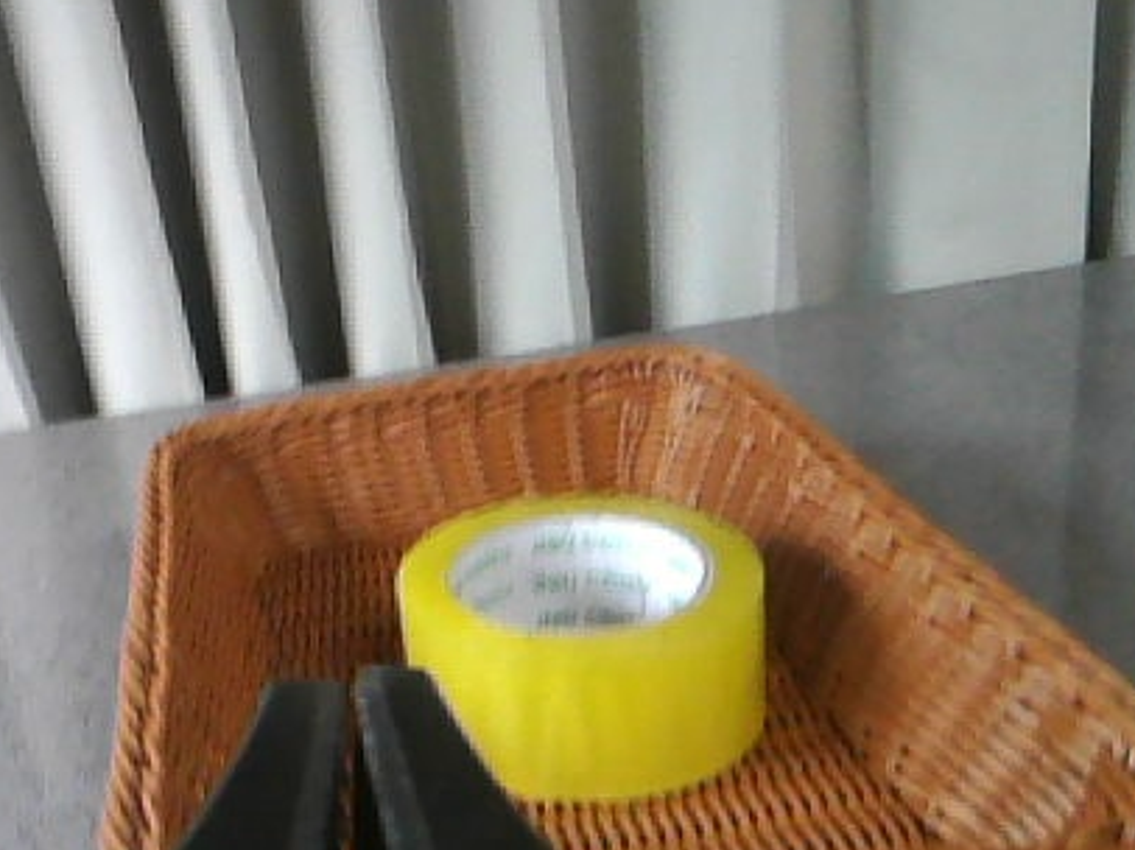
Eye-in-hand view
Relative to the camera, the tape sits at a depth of 15.0 inches.
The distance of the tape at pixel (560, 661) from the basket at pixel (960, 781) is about 4.3 inches.
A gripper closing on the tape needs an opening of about 4.2 inches.
